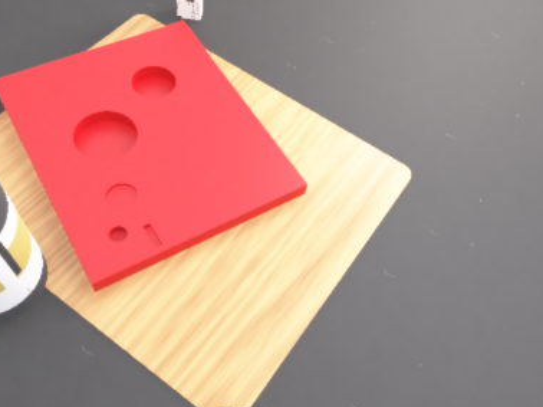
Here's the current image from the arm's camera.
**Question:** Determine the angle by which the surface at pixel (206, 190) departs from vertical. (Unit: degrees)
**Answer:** 90

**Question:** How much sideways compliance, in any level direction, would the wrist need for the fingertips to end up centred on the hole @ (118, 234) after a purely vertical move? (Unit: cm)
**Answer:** 18

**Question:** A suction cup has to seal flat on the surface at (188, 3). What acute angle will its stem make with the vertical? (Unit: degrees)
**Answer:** 90

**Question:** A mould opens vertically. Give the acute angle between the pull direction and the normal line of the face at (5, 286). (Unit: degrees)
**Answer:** 90

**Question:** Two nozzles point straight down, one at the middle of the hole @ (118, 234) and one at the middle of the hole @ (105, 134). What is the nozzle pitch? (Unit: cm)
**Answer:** 10

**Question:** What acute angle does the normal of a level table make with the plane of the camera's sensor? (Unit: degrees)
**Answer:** 56

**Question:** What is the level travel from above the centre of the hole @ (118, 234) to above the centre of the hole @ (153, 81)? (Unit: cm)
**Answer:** 16

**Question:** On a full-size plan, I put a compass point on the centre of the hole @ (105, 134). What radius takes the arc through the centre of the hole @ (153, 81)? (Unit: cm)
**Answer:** 7

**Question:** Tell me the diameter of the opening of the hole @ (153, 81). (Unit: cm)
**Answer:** 4

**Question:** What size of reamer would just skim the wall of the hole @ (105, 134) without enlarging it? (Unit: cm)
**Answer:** 5

